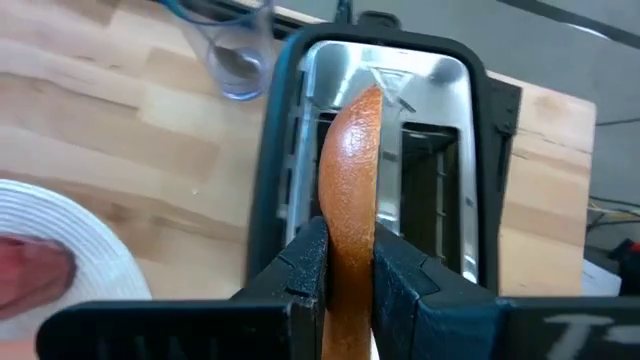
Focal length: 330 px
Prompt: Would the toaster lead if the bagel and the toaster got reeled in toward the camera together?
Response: no

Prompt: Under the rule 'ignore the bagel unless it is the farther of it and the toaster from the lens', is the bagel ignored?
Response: yes

